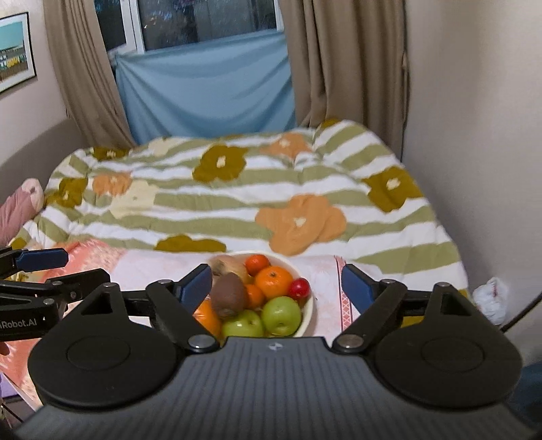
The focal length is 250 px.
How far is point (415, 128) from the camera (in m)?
1.132
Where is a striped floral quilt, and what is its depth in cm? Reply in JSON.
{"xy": [237, 203], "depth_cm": 87.2}
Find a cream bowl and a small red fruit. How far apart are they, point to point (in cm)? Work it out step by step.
Cream bowl: pixel (307, 316), depth ≈ 31.1 cm
Small red fruit: pixel (299, 288), depth ≈ 32.8 cm
Difference in the image plane ≈ 3.6 cm
Depth difference = 32.8 − 31.1 = 1.7 cm
Distance = √(difference in the image plane² + depth difference²) = √(3.6² + 1.7²) = 4.0 cm
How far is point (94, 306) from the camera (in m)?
0.067
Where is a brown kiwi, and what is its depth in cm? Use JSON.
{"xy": [229, 293], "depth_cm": 28.8}
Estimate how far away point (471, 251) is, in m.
0.721
